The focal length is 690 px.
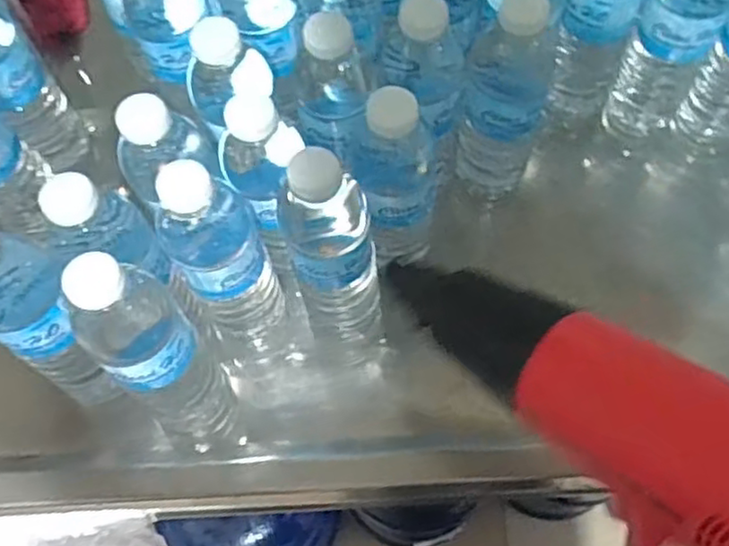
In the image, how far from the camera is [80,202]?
0.40m

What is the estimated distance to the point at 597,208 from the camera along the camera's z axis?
628 mm

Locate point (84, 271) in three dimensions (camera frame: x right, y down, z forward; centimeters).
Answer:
(-15.1, -0.1, 37.3)

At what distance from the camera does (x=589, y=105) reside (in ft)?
2.09

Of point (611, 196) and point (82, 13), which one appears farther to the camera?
point (82, 13)

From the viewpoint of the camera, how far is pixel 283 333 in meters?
0.58

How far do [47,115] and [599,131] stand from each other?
50.1 centimetres

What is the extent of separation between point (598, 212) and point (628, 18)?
170 millimetres

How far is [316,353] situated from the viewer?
1.938 feet

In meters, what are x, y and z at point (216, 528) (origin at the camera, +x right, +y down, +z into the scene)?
(-0.206, 0.356, 0.965)

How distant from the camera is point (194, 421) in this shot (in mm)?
545

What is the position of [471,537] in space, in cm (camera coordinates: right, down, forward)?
(19.6, 48.7, 127.3)

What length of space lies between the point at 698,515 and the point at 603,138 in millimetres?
443

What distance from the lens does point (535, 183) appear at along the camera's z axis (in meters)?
0.64

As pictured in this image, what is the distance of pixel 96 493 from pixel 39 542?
0.28 m

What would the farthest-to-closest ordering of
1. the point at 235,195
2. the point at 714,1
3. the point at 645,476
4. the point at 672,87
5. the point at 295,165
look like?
the point at 672,87, the point at 714,1, the point at 235,195, the point at 295,165, the point at 645,476

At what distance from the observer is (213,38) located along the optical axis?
0.44 m

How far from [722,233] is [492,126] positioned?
257 mm

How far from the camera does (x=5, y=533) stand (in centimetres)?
79.4

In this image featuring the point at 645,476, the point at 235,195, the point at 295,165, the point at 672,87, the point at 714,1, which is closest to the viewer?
the point at 645,476

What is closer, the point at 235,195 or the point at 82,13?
the point at 235,195

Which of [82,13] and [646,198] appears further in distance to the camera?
[82,13]

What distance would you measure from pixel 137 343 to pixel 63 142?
29.3cm
